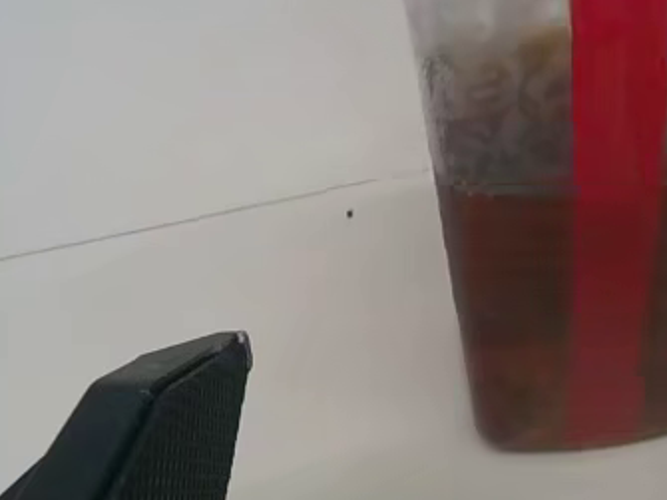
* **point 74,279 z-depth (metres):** 0.204
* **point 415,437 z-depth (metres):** 0.140
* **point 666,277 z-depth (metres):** 0.110
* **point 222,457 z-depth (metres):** 0.093
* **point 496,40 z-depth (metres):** 0.096
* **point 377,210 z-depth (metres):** 0.199
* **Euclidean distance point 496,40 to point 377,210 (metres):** 0.105
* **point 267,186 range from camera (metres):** 0.218
